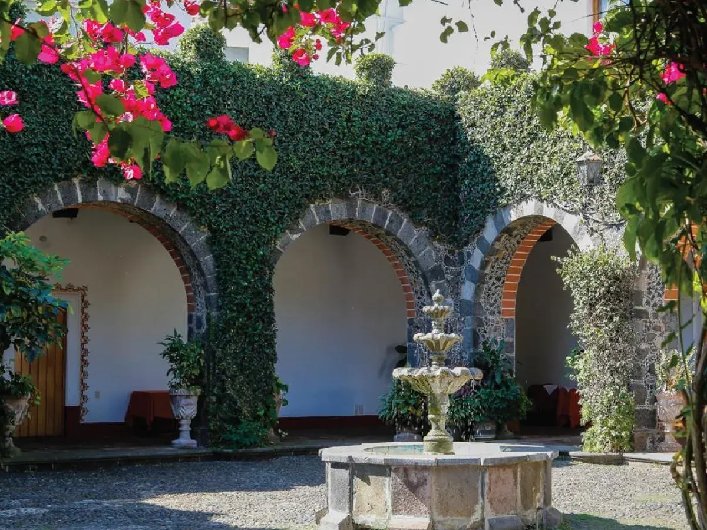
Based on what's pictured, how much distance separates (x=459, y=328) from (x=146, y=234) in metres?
4.16

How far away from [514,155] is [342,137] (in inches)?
75.3

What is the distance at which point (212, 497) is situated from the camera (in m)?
8.39

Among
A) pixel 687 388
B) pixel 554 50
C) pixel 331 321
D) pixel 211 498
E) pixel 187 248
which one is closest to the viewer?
pixel 687 388

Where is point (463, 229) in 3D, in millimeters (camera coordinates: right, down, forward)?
(1273, -404, 12916)

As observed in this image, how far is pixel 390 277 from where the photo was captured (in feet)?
51.1

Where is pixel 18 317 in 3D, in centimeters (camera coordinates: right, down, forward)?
(-262, 41, 887)

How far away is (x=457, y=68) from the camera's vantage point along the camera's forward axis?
1342 centimetres

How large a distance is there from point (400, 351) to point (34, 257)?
6564 mm

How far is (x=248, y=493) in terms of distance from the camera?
28.2 feet

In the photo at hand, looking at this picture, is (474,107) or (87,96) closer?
(87,96)

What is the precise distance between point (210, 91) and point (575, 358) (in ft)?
15.4

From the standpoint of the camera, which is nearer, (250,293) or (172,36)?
(172,36)

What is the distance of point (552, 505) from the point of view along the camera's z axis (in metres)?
7.44

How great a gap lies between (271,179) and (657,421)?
15.5 ft

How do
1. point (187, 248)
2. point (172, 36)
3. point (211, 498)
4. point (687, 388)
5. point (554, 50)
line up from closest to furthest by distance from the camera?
1. point (687, 388)
2. point (554, 50)
3. point (172, 36)
4. point (211, 498)
5. point (187, 248)

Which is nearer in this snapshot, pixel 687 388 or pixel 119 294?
pixel 687 388

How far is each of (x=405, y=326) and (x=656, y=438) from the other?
546 cm

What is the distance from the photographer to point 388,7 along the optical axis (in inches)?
621

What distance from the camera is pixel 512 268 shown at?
1280 centimetres

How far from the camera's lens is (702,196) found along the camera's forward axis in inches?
81.3

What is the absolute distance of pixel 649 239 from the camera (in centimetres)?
213

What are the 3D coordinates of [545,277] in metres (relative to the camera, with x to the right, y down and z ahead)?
(2.75, 0.18, 16.04)
